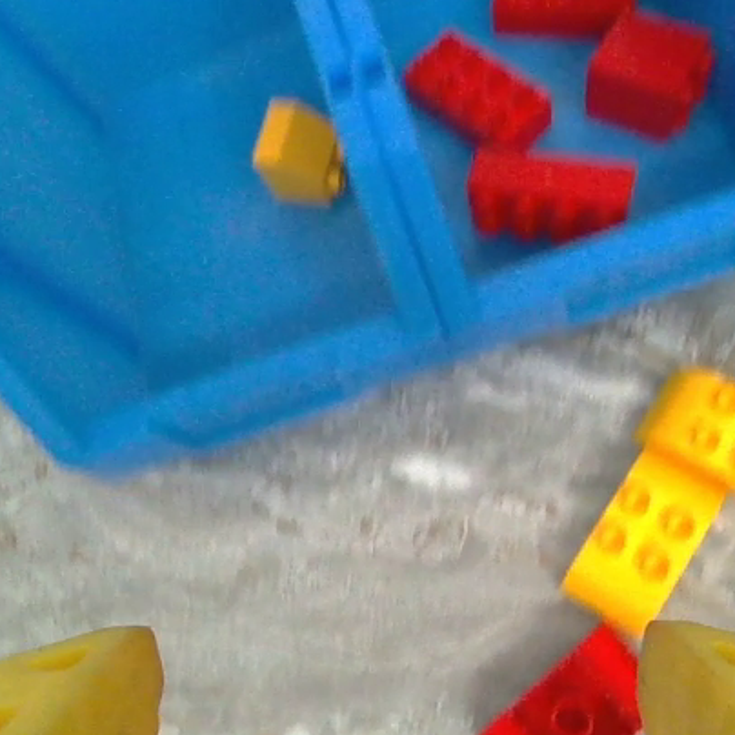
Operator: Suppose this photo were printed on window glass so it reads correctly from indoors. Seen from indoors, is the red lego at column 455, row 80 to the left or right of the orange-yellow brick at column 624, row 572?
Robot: left
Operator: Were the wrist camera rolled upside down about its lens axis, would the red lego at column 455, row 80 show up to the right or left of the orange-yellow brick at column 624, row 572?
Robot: right
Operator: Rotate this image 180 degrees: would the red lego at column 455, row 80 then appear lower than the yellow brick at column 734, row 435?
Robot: yes
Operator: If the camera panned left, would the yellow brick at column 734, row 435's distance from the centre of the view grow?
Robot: yes
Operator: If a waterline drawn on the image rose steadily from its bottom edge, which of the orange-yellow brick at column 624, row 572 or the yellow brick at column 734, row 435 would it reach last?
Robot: the yellow brick
